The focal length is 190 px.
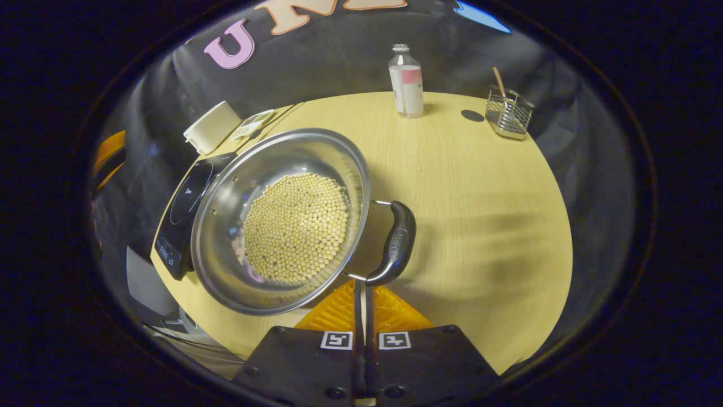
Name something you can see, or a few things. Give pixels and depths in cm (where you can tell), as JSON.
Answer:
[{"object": "wire holder", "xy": [508, 110]}, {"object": "black induction cooktop", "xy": [179, 211]}, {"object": "steel pot", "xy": [226, 226], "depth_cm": 24.3}, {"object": "bottle", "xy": [406, 82], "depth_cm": 25.7}]

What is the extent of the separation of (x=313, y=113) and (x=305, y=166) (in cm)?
28.0

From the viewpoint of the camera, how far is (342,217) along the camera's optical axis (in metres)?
0.228

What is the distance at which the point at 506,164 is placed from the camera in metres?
0.236

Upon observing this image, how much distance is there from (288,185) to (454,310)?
0.308 m

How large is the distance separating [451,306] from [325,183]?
248 millimetres

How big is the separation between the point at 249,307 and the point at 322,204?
0.177 meters

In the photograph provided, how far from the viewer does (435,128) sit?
1.017 feet

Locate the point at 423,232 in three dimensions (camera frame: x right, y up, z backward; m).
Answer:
(0.076, -0.034, -0.214)

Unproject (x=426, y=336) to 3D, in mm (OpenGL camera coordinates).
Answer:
(30, -68, -61)

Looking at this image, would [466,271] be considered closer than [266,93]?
Yes

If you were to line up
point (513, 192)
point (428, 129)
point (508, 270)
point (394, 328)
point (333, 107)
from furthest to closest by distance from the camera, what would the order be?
point (333, 107) > point (428, 129) > point (513, 192) > point (508, 270) > point (394, 328)

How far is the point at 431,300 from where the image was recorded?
0.556 feet

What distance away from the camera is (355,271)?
204 millimetres

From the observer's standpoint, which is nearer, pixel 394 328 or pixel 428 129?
pixel 394 328

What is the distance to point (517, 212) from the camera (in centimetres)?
19.4

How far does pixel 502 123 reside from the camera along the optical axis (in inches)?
9.59

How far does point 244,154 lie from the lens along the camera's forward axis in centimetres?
24.9
